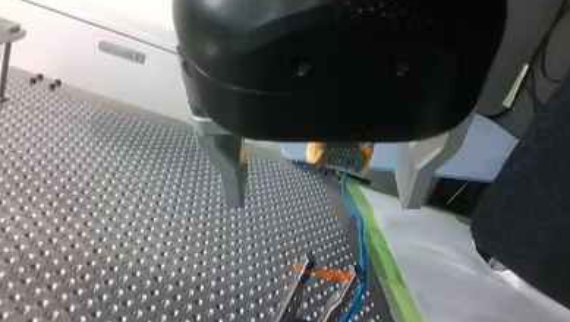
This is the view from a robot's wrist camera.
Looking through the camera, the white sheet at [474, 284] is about 70.4 centimetres away.
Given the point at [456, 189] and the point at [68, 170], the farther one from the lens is the point at [456, 189].
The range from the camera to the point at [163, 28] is 117.9 centimetres.
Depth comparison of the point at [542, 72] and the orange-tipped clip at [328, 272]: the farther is the point at [542, 72].
